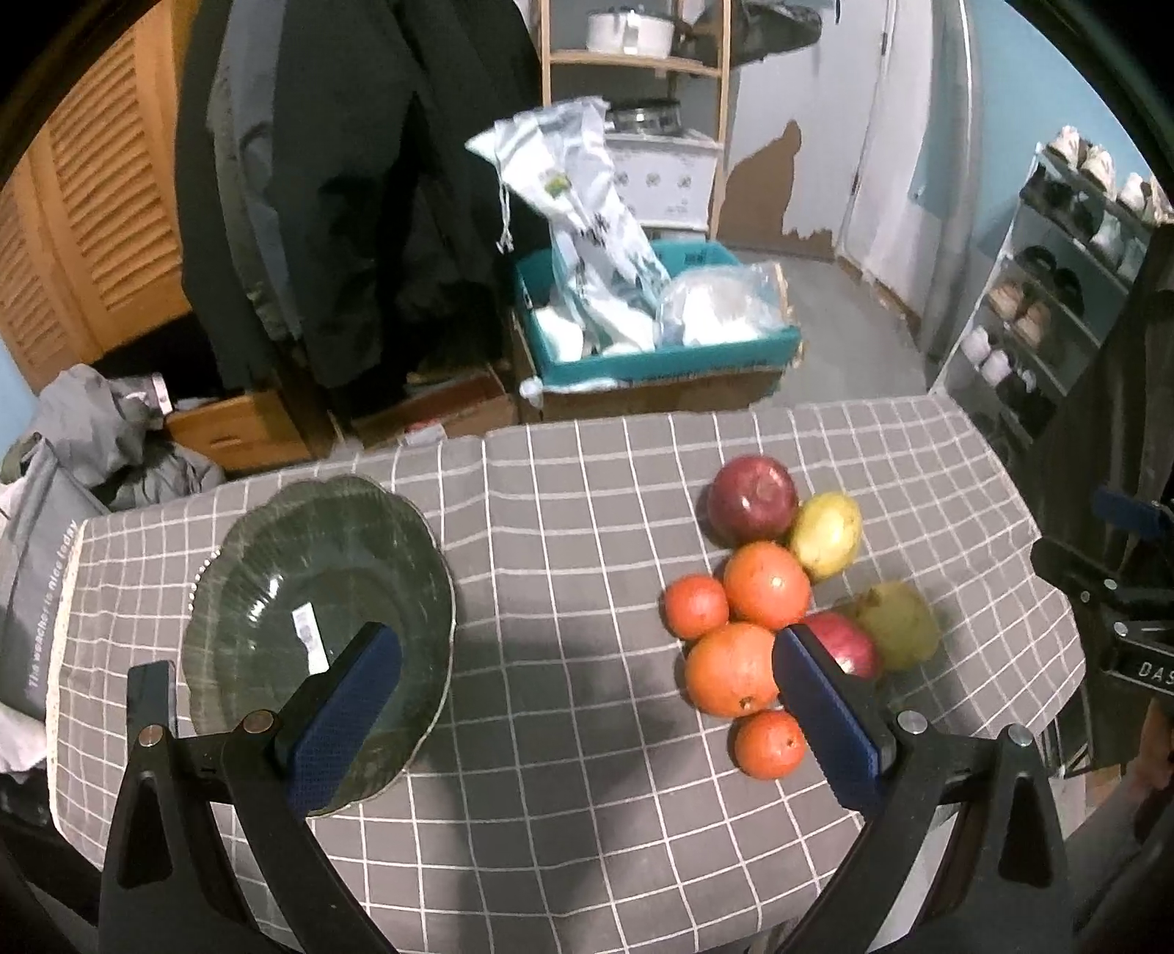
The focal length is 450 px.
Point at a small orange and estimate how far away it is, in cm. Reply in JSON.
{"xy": [695, 601], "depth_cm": 27.2}
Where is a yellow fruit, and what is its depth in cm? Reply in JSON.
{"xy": [825, 534], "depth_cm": 29.1}
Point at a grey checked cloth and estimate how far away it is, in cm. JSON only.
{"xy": [569, 809], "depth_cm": 21.3}
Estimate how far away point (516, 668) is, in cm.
26.1
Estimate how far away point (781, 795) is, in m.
0.22
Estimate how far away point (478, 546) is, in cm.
31.1
